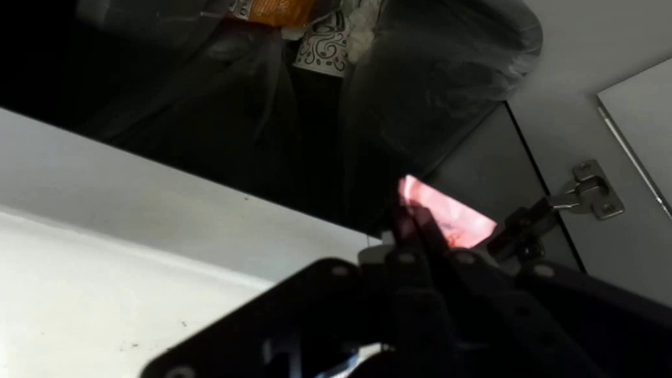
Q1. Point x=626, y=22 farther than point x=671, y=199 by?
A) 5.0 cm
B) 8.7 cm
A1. B

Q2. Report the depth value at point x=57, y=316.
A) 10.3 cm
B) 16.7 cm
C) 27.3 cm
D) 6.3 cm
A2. B

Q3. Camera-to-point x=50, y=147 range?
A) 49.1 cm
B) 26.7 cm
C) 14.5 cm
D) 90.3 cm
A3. C

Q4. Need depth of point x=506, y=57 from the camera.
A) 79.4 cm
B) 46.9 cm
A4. B

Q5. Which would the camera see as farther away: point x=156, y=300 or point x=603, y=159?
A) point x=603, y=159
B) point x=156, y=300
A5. A

